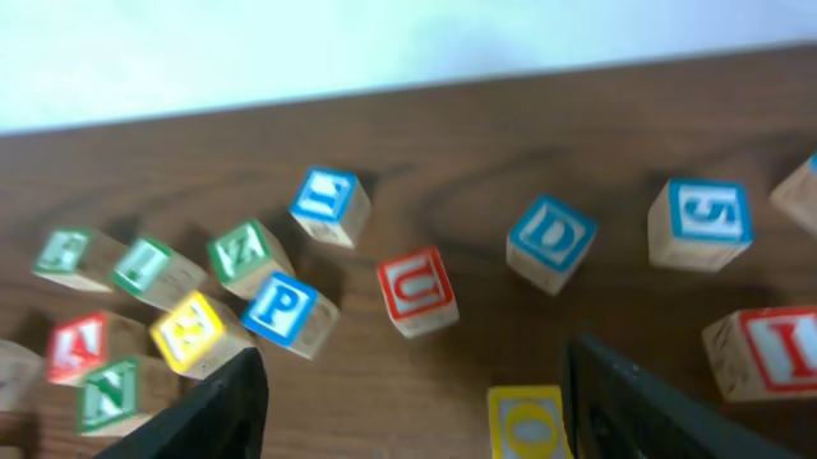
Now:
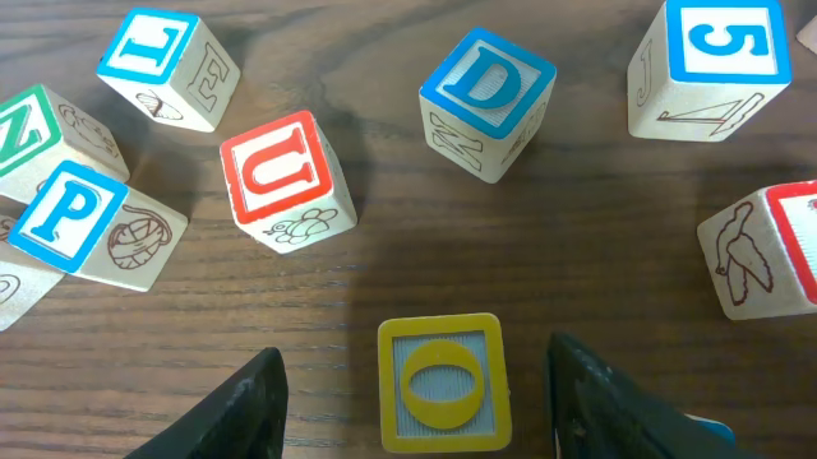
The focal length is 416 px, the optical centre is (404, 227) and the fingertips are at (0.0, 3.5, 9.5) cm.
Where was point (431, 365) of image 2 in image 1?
[524, 419]
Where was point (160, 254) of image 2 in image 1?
[322, 334]
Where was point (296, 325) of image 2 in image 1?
[423, 389]
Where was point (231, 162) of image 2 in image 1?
[386, 279]
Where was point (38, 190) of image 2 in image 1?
[257, 290]
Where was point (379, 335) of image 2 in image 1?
[489, 398]
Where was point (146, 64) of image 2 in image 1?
[323, 208]
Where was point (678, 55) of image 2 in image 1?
[677, 221]
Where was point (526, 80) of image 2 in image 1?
[577, 234]
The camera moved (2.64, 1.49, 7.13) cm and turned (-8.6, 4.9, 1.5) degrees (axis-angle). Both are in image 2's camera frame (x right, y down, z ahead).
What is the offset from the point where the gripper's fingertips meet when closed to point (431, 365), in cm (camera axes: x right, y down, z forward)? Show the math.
Match in image 1: (524, 419)
Lens distortion: small
With the camera's turn undone = (524, 419) rotated by (8.6, -4.9, -1.5) degrees = (485, 342)
Shift in x = 485 - 431 = 54 px
Pixels from centre = 485 - 404 = 81 px
Depth = (focal length * move right - pixels from centre * move ahead) / shift = (416 * 2.64 - 81 * 7.13) / 54 = (1098.24 - 577.53) / 54 = 520.71 / 54 = 9.6 cm
Right of the camera = (x - centre x) * depth / focal length = (431 - 404) * 9.6 / 416 = 0.6 cm
Down from the camera = (y - centre y) * depth / focal length = (365 - 227) * 9.6 / 416 = 3.2 cm
Offset = (right, down, depth) - fingertips = (0.6, 3.2, 9.6) - (0.0, 3.5, 9.5) = (0.6, -0.3, 0.1) cm
Between the fingers? yes
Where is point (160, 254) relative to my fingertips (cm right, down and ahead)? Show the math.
Match in image 1: (322, 334)
Lens distortion: small
With the camera's turn undone = (322, 334) rotated by (8.6, -4.9, -1.5) degrees = (289, 273)
Shift in x = 289 - 160 = 129 px
Pixels from centre = 289 - 404 = -115 px
Depth = (focal length * move right - pixels from centre * move ahead) / shift = (416 * 2.64 - (-115) * 7.13) / 129 = (1098.24 - (-819.95)) / 129 = 1918.19 / 129 = 14.9 cm
Right of the camera = (x - centre x) * depth / focal length = (160 - 404) * 14.9 / 416 = -8.7 cm
Down from the camera = (y - centre y) * depth / focal length = (254 - 227) * 14.9 / 416 = 1.0 cm
Offset = (right, down, depth) - fingertips = (-8.7, 1.0, 14.9) - (0.0, 3.5, 9.5) = (-8.7, -2.5, 5.4) cm
Between the fingers? no
